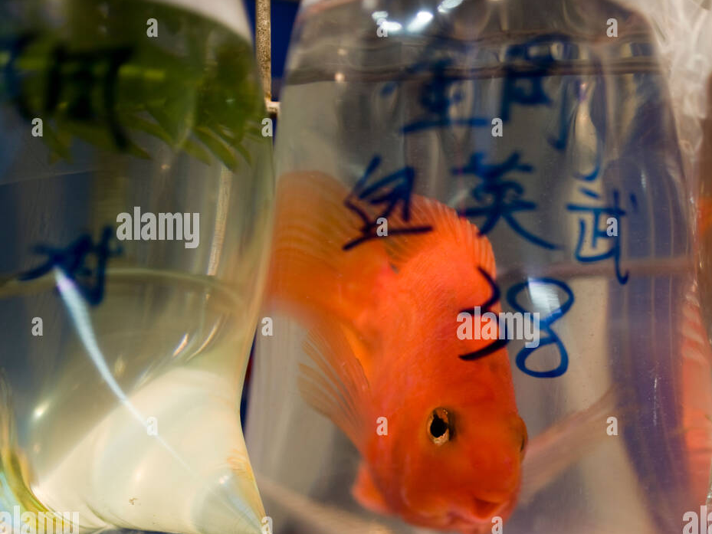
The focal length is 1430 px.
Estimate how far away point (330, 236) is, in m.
0.403
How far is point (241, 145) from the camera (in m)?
0.382
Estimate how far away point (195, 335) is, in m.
0.375
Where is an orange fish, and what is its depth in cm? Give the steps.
Position in the image: (401, 352)
Opposite edges: (317, 172), (484, 533)
Apparent span = √((484 - 317)² + (533 - 172)²) = 398 px
Actual span ≈ 11.0 cm
Distance from the camera = focal length · actual span / apparent span = 1430 · 11.0 / 398 = 39.5 cm
